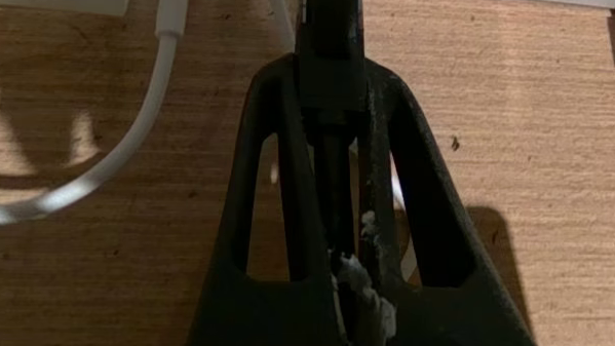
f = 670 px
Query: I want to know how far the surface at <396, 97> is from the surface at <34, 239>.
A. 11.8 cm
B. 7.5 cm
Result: B
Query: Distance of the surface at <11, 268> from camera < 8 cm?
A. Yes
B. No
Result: B
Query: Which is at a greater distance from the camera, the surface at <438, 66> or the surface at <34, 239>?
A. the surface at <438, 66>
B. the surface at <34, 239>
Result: A
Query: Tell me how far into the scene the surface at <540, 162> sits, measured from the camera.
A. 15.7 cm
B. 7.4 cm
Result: A
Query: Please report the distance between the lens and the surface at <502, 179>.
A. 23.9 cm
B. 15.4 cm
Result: B
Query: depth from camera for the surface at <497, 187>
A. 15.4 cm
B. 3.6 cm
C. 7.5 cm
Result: A
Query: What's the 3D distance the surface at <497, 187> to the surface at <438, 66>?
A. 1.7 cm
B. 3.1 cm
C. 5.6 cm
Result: B
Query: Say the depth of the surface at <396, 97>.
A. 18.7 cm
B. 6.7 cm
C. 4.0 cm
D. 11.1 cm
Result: D
